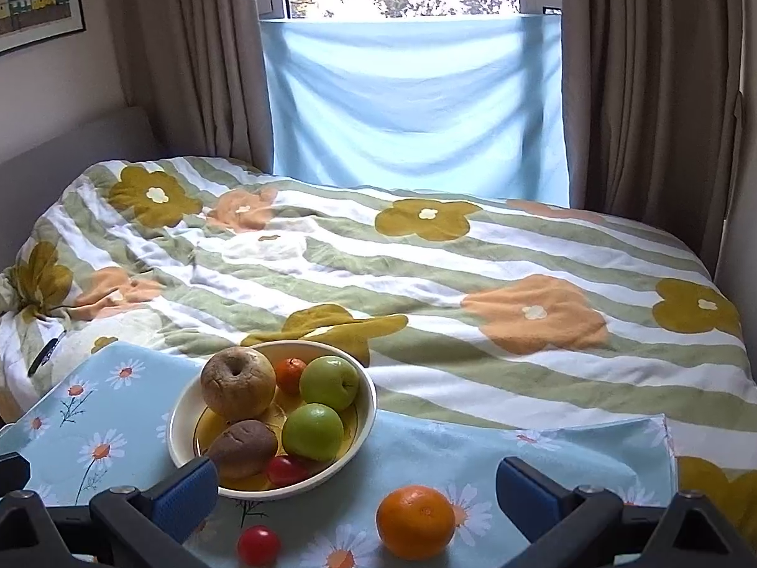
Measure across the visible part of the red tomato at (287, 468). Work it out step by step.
Actual size: about 3.2 cm
Endpoints: (266, 475), (303, 464)
Size in pixels = sqrt((303 - 266)^2 + (475 - 464)^2) = 39 px
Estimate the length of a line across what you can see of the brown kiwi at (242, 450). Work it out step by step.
Actual size: about 4.8 cm
Endpoints: (227, 428), (258, 474)
Size in pixels = sqrt((258 - 227)^2 + (474 - 428)^2) = 55 px
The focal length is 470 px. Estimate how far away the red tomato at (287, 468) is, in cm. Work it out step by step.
Depth = focal length * actual size / size in pixels = 470 * 3.2 / 39 = 38.6 cm
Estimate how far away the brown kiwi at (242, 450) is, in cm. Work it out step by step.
Depth = focal length * actual size / size in pixels = 470 * 4.8 / 55 = 41.0 cm
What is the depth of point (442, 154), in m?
1.515
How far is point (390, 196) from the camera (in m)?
1.317
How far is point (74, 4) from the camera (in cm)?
113.3
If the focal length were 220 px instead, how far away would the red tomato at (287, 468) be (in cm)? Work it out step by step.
Depth = focal length * actual size / size in pixels = 220 * 3.2 / 39 = 18.1 cm
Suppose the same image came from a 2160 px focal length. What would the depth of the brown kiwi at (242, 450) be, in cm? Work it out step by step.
Depth = focal length * actual size / size in pixels = 2160 * 4.8 / 55 = 188.5 cm
